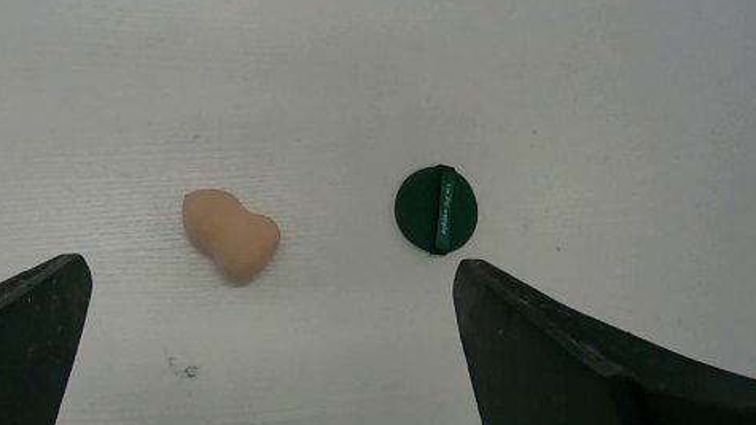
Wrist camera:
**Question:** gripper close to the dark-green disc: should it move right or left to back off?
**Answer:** Left.

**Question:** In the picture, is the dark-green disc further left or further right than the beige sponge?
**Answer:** Right.

